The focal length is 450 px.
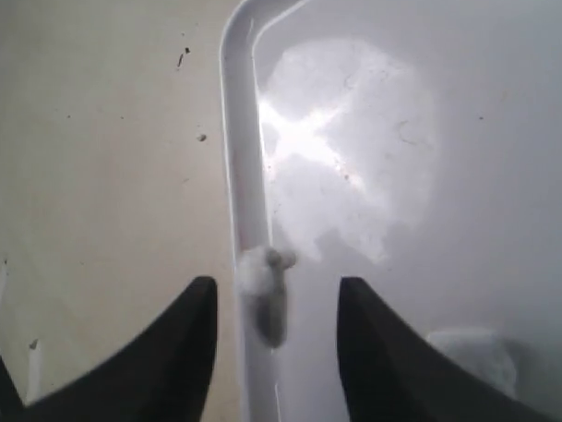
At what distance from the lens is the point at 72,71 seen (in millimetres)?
405

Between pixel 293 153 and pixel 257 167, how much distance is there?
23mm

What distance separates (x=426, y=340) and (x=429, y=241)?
35 mm

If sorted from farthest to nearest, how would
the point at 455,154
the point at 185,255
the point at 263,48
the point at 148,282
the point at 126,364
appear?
the point at 148,282 > the point at 185,255 > the point at 263,48 > the point at 455,154 > the point at 126,364

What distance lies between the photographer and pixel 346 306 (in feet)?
0.35

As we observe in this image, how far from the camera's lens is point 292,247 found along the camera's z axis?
8.25 inches

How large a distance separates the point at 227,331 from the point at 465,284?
12.3cm

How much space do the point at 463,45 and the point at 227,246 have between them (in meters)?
0.14

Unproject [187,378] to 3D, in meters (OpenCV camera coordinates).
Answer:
(-0.018, 0.032, 0.089)

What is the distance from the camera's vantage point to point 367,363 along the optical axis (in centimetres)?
9.2

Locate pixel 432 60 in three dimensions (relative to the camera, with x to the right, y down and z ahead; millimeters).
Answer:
(58, -58, 173)

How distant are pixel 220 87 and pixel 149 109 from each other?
7.3cm

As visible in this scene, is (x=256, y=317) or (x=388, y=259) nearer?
(x=388, y=259)

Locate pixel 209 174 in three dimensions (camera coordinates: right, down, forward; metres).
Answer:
(-0.040, -0.021, 0.258)

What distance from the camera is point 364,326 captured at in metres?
0.09

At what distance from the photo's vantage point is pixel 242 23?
0.800 ft

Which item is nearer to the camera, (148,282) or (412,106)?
(412,106)

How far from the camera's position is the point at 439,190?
0.17 m

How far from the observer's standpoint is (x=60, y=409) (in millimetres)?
63

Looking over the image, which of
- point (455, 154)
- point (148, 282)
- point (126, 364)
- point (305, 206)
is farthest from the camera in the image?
point (148, 282)

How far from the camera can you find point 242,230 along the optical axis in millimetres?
224

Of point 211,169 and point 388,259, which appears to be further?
point 211,169
